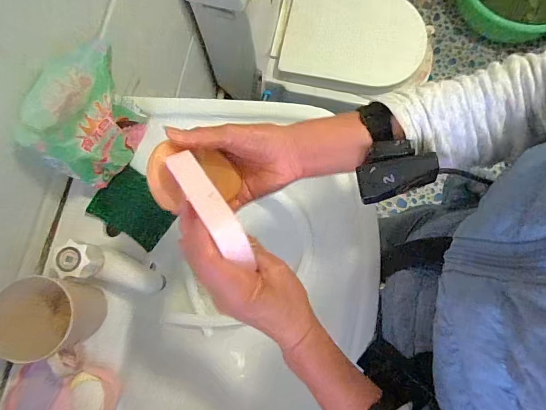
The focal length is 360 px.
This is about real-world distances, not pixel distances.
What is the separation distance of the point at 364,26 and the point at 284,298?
1076 mm

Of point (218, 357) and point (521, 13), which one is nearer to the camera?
point (218, 357)

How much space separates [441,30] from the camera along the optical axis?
1604mm

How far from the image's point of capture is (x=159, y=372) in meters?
0.533

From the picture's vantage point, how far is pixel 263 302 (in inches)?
11.55

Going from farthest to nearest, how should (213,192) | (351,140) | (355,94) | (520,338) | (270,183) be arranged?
(355,94) → (270,183) → (351,140) → (213,192) → (520,338)

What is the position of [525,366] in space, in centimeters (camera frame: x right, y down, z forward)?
(13.1, 8.3, 17.8)

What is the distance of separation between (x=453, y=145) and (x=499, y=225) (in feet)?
0.347

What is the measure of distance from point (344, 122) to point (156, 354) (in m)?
0.441

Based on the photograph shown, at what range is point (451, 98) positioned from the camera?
30.3 centimetres

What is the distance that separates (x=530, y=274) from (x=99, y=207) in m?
0.511

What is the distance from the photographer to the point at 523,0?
5.111 feet

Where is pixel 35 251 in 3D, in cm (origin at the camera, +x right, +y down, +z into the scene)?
(-32.0, 6.3, 50.1)

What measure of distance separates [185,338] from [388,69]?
95.6 centimetres

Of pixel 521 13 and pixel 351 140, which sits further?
pixel 521 13

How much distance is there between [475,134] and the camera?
1.014ft

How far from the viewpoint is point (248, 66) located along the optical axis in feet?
3.685

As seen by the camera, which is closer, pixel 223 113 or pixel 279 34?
pixel 223 113

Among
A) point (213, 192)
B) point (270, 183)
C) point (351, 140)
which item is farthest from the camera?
point (270, 183)

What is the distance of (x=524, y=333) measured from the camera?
0.600 feet

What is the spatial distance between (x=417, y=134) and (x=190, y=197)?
201mm

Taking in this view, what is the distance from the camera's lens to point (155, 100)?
562mm

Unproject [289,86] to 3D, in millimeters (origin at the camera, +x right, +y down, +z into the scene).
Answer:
(53, -360, 1083)
